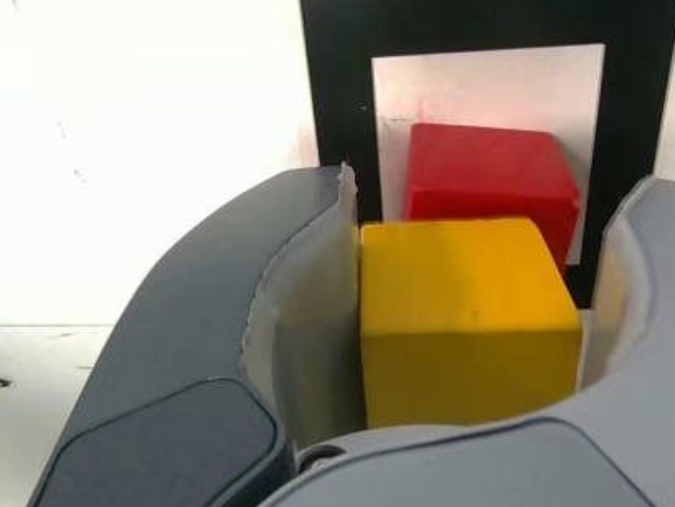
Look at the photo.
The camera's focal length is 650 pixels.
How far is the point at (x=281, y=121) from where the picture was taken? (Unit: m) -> 0.187 m
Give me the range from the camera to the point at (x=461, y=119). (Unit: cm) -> 18.1 cm
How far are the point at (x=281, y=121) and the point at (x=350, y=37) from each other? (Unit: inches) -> 1.3 in
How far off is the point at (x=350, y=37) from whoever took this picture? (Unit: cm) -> 17.1 cm
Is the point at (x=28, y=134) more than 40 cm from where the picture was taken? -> No
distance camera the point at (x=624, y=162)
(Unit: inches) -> 7.2 in
